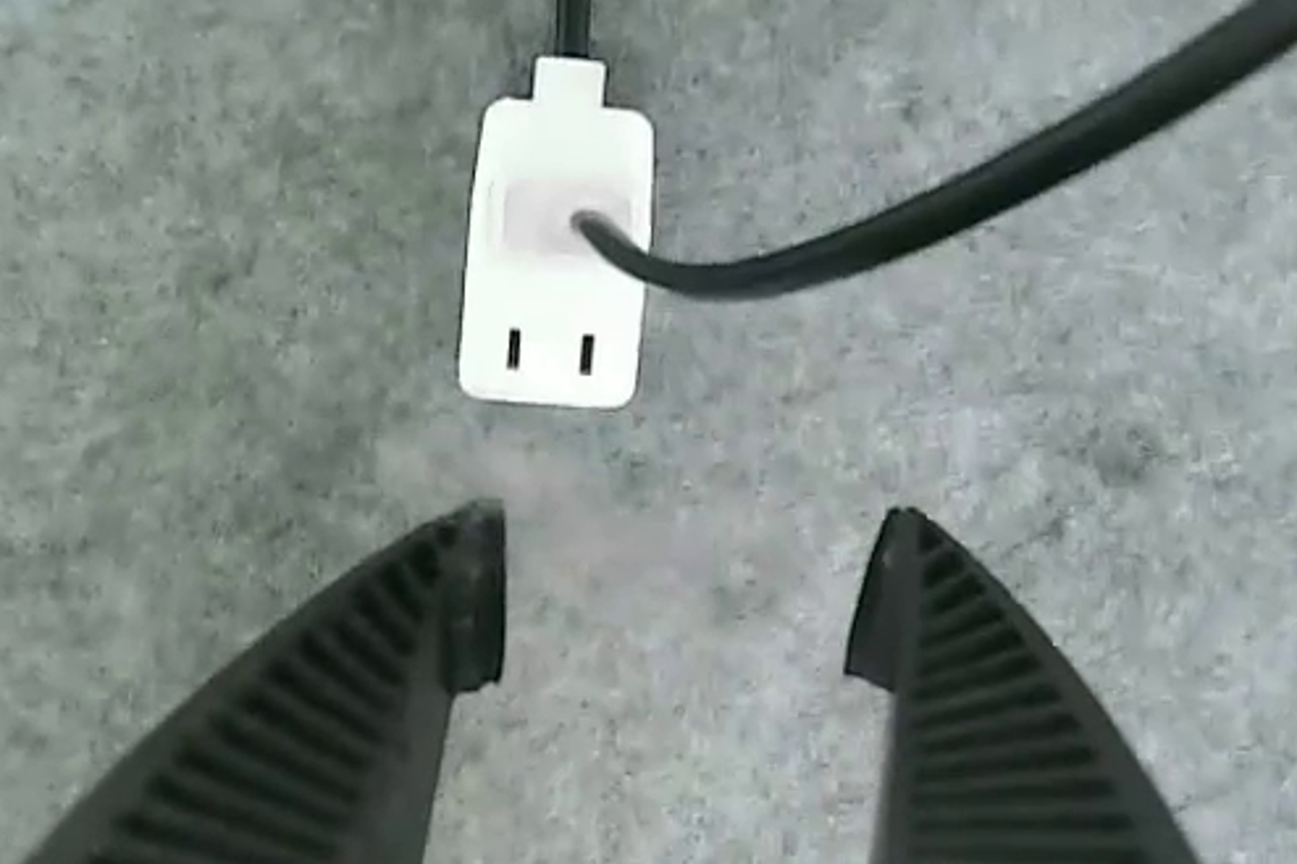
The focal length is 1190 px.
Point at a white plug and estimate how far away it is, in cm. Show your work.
Location: (552, 319)
Edges: (544, 402), (575, 60)
Apparent span = √((575 − 544)² + (402 − 60)²) = 343 px
Physical span ≈ 5.7 cm
Depth = focal length × physical span ÷ apparent span = 1190 × 5.7 ÷ 343 = 19.8 cm
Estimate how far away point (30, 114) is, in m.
0.204
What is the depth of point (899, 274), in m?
0.220
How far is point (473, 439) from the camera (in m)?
0.220
